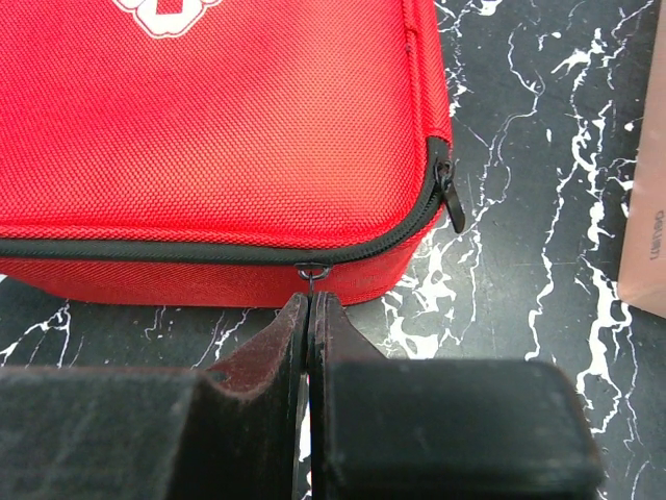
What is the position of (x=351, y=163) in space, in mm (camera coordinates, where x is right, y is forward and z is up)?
(6, 151, 33)

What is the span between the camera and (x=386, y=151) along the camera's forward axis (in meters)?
0.155

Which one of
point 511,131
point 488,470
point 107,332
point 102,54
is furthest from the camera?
point 511,131

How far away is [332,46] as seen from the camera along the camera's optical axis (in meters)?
0.166

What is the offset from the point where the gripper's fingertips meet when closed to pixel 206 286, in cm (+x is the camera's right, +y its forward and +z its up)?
(-4.8, 2.9, 0.2)

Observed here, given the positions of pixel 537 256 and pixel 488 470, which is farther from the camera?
pixel 537 256

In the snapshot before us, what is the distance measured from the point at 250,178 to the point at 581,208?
0.217 m

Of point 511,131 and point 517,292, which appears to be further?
point 511,131

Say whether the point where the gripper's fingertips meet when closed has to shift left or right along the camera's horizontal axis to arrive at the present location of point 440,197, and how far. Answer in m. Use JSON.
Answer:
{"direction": "right", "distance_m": 0.049}

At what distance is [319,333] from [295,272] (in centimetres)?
6.2

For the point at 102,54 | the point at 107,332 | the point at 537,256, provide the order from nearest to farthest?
the point at 102,54 → the point at 107,332 → the point at 537,256

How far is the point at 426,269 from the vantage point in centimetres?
23.9

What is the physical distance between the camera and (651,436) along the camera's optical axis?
0.211m

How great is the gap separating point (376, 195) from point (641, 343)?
0.191m

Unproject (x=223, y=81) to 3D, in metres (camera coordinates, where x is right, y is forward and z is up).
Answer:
(-0.044, 0.161, 0.068)

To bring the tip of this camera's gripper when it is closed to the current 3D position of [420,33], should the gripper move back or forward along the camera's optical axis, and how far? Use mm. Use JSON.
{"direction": "forward", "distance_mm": 26}

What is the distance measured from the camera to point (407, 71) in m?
0.171

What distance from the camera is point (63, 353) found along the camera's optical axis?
0.706 feet

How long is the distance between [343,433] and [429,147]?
146 millimetres

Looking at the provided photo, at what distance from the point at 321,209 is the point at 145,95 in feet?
0.277

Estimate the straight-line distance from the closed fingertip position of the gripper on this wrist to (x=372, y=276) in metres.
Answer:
0.039

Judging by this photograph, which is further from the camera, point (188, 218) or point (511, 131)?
point (511, 131)

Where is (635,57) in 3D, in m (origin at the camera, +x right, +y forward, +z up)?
(0.226, 0.303, 0.147)

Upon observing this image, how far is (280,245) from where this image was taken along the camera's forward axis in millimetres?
143

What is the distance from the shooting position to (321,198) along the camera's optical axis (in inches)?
5.74

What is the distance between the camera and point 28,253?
0.140 meters

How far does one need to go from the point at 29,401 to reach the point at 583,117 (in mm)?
336
